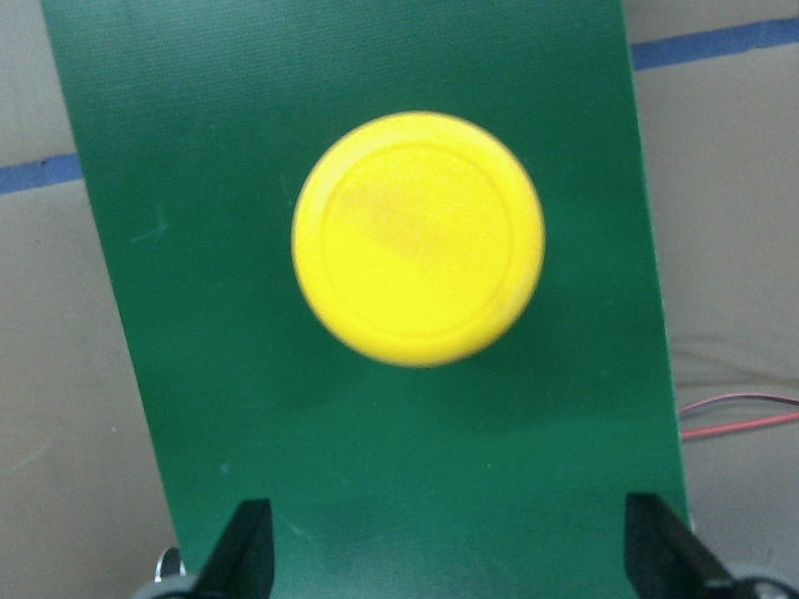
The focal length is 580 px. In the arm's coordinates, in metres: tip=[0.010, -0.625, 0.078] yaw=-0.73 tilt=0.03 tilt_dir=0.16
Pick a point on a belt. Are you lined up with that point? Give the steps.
Belt: pixel (450, 560)
Spot straight below the gripper: (441, 493)
Error right in the picture ≈ 0.002 m
Error up in the picture ≈ -0.021 m
Picture right, in the arm's axes = (cos(yaw), sin(yaw)) = (cos(-0.73), sin(-0.73)) = (0.745, -0.667)
Picture up, in the arm's axes = (-sin(yaw), cos(yaw)) = (0.667, 0.745)
Move = error right × picture right + error up × picture up = 0.002 × (0.745, -0.667) + (-0.021) × (0.667, 0.745) = (-0.013, -0.017) m
Target = tip + move = (0.010, -0.625) + (-0.013, -0.017) = (-0.003, -0.642) m
Distance to move = √((-0.013)² + (-0.017)²) = 0.021 m
Lined up (within 0.02 m)? 0.021 ≥ 0.02, so no
